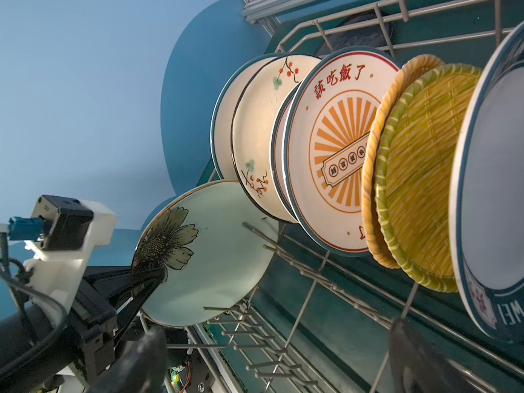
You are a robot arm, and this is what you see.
Along the gripper's forward direction, how far do the fingertips have left to the yellow woven plate located at x=425, y=62? Use inches. Leave out the unit.
Answer:
6.3
How should the jaws travel relative to themselves to get to the yellow woven-pattern plate located at x=415, y=155? Use inches. Leave out the unit. Positive means right and up and forward.
Answer:
[4.8, 0.7, 5.4]
sideways + vertical offset from gripper axis to the yellow woven plate located at x=425, y=62
Use inches. Leave out the unit. Positive means right and up.
Answer:
[4.9, 3.2]
